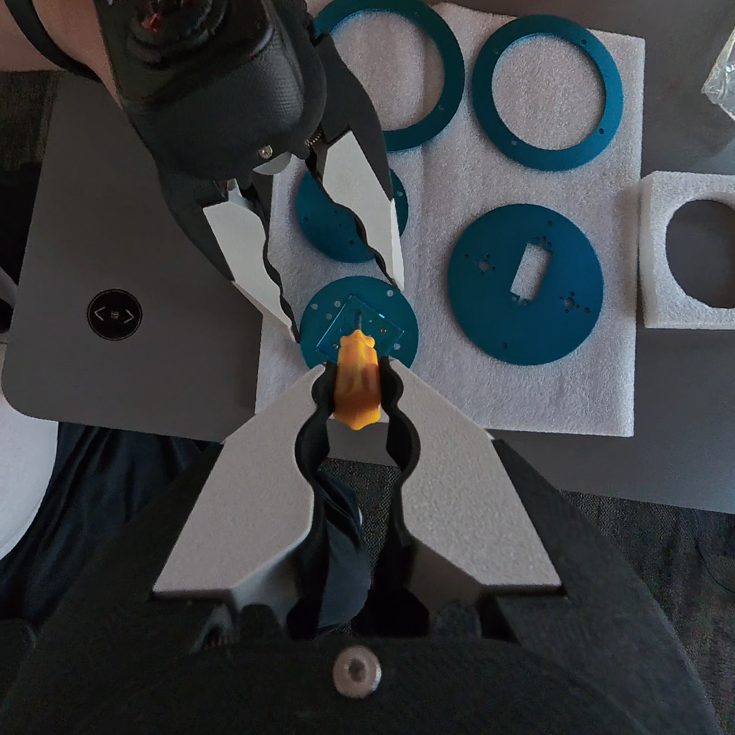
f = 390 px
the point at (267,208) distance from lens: 28.9cm.
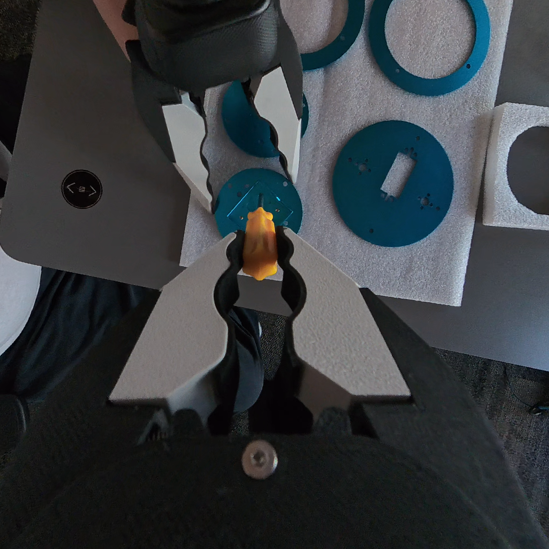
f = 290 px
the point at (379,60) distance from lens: 26.6cm.
